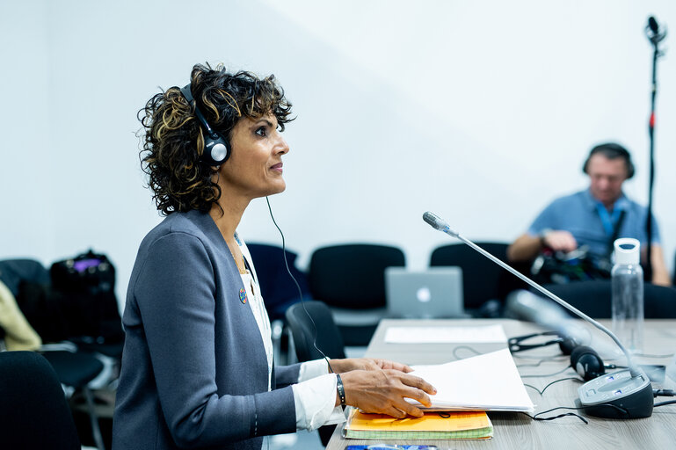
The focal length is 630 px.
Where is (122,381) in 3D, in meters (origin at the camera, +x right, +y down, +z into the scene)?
(-0.39, 0.29, 1.14)

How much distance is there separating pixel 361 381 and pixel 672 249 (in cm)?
338

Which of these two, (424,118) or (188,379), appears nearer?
(188,379)

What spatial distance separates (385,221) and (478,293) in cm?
78

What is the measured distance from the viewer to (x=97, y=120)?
4254 millimetres

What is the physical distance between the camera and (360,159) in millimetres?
4129

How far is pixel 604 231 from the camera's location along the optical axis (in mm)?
3436

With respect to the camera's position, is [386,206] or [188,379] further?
[386,206]

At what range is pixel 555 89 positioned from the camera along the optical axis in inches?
156

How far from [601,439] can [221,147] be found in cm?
86

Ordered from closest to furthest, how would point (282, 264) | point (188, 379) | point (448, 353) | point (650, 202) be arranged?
point (188, 379), point (448, 353), point (650, 202), point (282, 264)

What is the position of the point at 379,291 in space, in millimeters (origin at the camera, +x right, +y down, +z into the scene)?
(255, 410, 3865)

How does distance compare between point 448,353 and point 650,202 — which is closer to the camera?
point 448,353

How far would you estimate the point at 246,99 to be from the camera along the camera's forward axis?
1.27 meters

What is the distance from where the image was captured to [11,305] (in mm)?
2961

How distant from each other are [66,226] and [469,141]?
110 inches

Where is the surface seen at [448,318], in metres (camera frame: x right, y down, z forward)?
(0.44, 0.37, 2.47)

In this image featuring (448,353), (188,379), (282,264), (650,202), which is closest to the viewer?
(188,379)

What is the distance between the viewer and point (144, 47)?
4191mm

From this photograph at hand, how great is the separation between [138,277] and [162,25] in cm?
348

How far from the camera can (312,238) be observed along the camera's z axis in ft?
13.7

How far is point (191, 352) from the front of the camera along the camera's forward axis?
3.40 feet

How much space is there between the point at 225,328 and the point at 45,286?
269 centimetres
